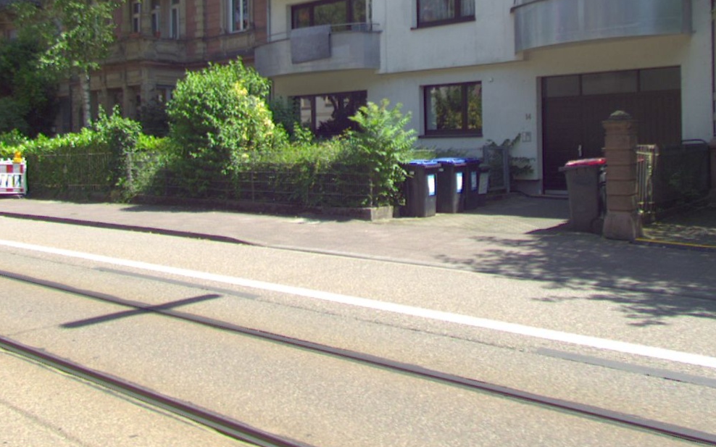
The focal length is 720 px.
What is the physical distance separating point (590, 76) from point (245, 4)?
12034mm

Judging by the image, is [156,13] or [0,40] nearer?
[156,13]

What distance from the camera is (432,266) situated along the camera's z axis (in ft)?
32.8

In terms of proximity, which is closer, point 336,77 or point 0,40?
point 336,77

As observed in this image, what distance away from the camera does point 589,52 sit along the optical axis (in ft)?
54.0

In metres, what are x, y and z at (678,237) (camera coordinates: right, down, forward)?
(4.89, 0.19, 11.42)

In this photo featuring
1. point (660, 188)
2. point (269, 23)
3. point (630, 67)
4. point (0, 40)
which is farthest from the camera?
point (0, 40)

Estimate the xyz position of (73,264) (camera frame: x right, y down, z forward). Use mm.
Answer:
(-4067, 565, 10259)

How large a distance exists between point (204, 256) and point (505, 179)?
8911 millimetres

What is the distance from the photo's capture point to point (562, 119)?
17248 mm

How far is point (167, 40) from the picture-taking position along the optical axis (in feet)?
86.1

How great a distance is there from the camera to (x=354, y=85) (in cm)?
2075

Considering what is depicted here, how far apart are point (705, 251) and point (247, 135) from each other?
969 cm

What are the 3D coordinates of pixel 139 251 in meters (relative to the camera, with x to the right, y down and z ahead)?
(-3.60, 0.45, 11.84)

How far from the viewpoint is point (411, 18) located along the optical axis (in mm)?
19110

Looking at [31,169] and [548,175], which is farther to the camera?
[31,169]

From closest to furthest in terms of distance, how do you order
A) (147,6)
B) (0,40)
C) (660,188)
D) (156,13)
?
(660,188) → (147,6) → (156,13) → (0,40)

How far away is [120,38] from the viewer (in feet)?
91.6

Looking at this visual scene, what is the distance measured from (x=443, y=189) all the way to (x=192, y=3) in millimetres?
14817

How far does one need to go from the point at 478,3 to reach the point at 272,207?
24.0 feet

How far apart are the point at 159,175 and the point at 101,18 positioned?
8703 mm

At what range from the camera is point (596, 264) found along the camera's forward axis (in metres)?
9.52

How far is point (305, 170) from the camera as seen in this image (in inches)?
571
